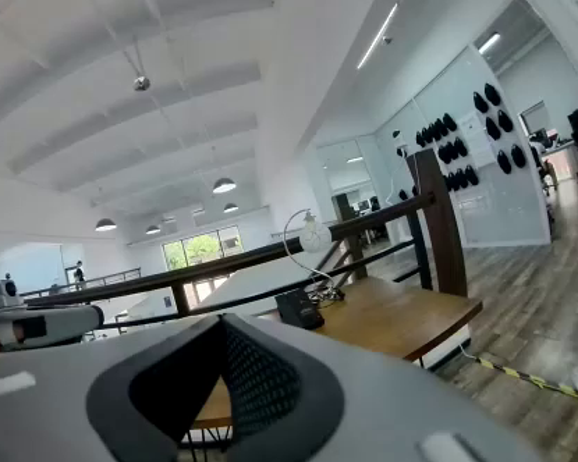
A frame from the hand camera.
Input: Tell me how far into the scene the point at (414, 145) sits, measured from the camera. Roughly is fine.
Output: Roughly 357 centimeters from the viewpoint.
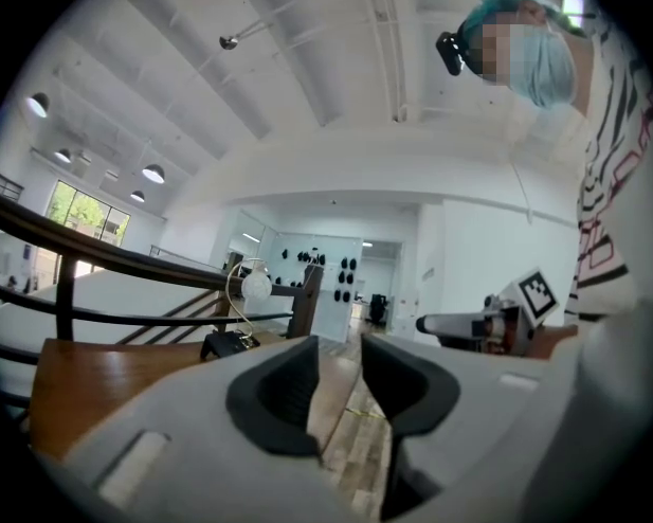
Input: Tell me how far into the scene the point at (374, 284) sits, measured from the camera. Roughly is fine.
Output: Roughly 570 centimeters from the viewpoint.
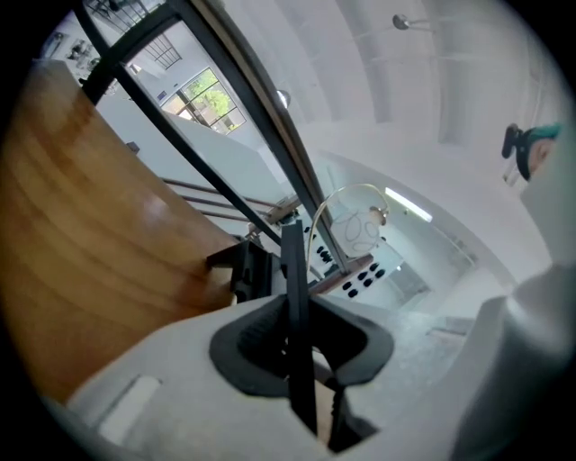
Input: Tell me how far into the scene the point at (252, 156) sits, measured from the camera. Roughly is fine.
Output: Roughly 167 centimeters from the viewpoint.
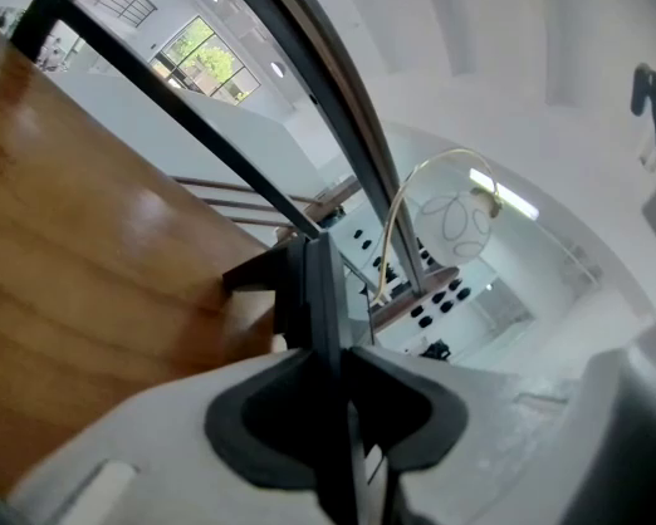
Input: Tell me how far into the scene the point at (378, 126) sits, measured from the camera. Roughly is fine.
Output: Roughly 30 centimeters from the viewpoint.
